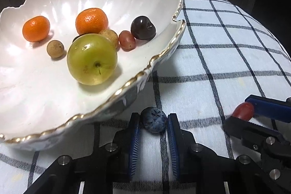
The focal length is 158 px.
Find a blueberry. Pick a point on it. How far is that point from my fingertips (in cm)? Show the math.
Where the fingertips would meet: at (153, 119), depth ≈ 13.1 cm
Blueberry: at (153, 119), depth ≈ 12.2 cm
Forward = object depth - fingertip depth = 12.2 - 13.1 = -0.9 cm
Right of the fingertips ≈ 0.0 cm
Down from the fingertips ≈ -0.2 cm
Straight-line distance = √(forward² + right² + down²) = √((-0.9)² + 0.0² + (-0.2)²) = 0.9 cm
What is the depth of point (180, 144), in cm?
8.2
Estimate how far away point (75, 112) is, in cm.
12.6
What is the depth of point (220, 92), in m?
0.155
